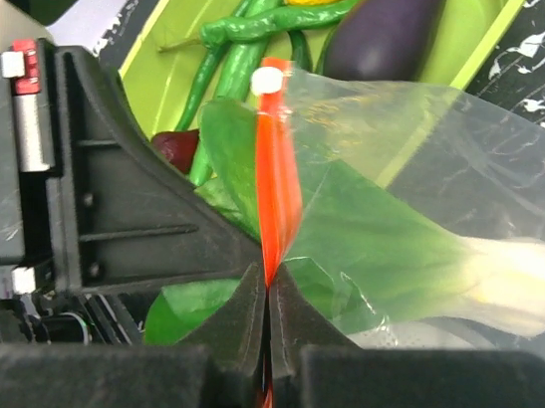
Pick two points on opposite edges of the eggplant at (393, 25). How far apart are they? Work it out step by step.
Physical span ≈ 6.5 cm
Opposite edges: (351, 11), (432, 38)
Span in the image = √((432 − 351)² + (38 − 11)²) = 85 px
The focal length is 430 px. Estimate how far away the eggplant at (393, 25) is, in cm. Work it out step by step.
Distance from the camera = focal length × physical span / span in the image = 430 × 6.5 / 85 = 32.9 cm
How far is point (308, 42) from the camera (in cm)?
41.1
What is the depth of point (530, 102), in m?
0.33
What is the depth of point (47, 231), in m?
0.17
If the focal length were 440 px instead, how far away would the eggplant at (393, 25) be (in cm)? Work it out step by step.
Distance from the camera = focal length × physical span / span in the image = 440 × 6.5 / 85 = 33.6 cm
